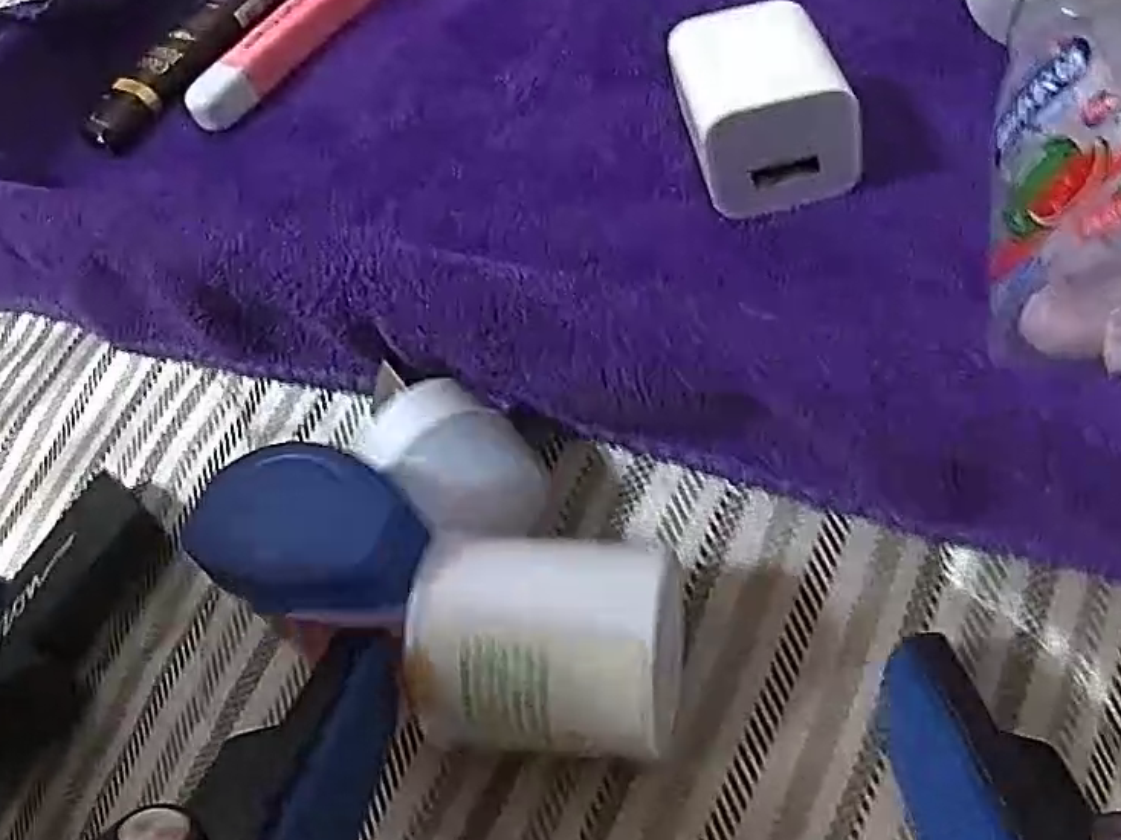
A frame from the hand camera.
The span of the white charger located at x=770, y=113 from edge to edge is 2.7cm.
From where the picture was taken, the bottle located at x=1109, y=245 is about 11.0cm away.
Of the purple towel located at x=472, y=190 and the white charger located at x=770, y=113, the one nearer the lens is the white charger.
